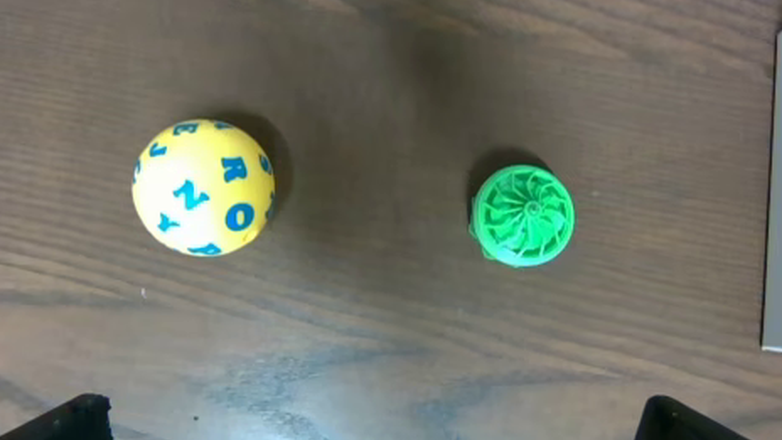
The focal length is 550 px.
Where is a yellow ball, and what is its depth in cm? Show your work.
Location: (203, 171)
Opposite edges: (132, 187), (273, 187)
Apparent size = 273 - 132 = 141 px
True size ≈ 6.3 cm
Depth = focal length * true size / apparent size = 550 * 6.3 / 141 = 24.6 cm
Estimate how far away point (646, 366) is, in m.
0.295
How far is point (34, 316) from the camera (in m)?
0.288
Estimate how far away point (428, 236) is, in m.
0.300
